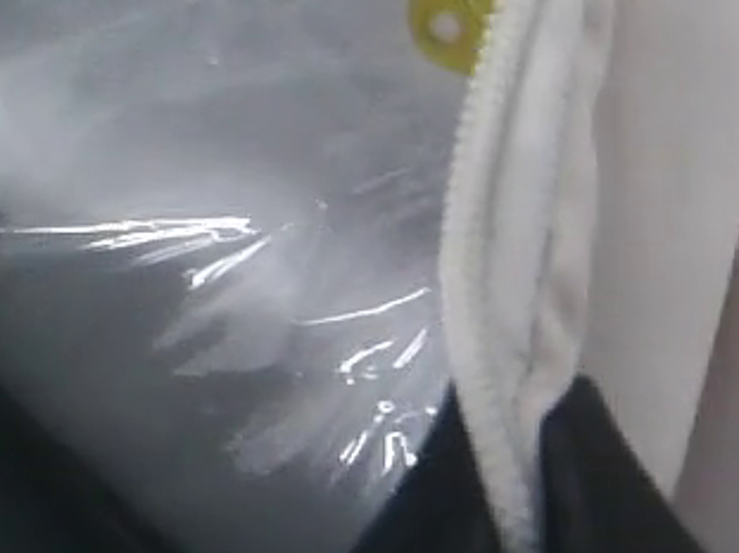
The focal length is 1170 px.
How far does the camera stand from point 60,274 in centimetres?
22.6

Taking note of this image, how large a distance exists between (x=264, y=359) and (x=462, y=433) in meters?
0.12

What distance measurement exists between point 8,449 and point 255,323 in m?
0.05

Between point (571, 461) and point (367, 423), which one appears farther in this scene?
point (367, 423)

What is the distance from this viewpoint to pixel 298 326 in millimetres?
222

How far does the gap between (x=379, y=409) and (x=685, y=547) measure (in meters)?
0.14

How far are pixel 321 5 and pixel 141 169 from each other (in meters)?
0.04

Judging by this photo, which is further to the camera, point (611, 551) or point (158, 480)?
point (158, 480)

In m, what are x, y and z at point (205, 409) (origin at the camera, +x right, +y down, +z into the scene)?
(-0.030, 0.024, 0.225)

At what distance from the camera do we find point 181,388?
0.23 metres

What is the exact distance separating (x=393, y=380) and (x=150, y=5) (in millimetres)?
84

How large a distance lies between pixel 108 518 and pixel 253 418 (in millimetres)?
30

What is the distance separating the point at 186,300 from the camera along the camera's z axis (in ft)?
0.73

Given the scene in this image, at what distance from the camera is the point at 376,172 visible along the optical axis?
220 millimetres

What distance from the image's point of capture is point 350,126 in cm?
22.0

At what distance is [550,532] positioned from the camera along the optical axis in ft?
0.30

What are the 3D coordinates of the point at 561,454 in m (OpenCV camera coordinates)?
(0.016, 0.015, 0.099)

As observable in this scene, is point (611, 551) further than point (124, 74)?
No

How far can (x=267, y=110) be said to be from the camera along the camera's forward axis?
0.724ft

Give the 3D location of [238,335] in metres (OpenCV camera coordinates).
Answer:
(-0.024, 0.011, 0.222)

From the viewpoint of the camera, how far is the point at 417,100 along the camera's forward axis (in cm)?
21.8
